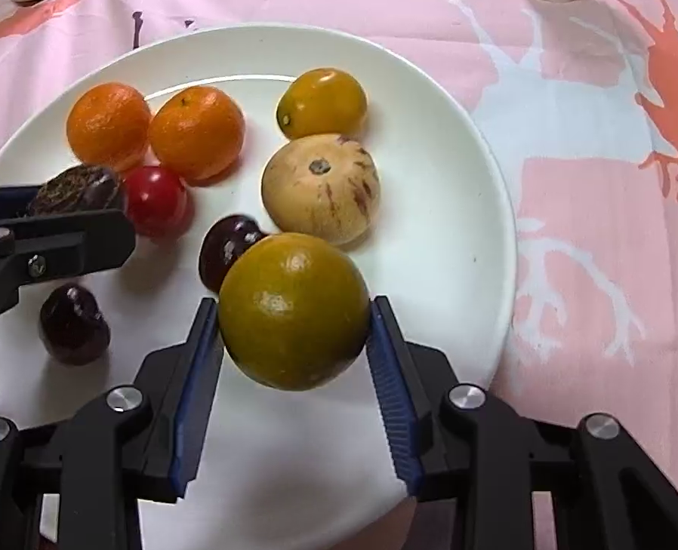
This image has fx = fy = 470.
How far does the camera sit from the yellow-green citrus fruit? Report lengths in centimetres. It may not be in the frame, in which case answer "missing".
10.6 cm.

